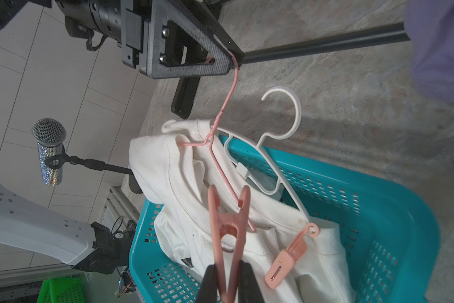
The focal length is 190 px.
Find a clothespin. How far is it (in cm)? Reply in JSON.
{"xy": [290, 255], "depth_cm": 18.8}
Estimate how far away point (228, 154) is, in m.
0.250
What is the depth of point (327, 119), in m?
0.281
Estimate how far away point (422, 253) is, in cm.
12.6
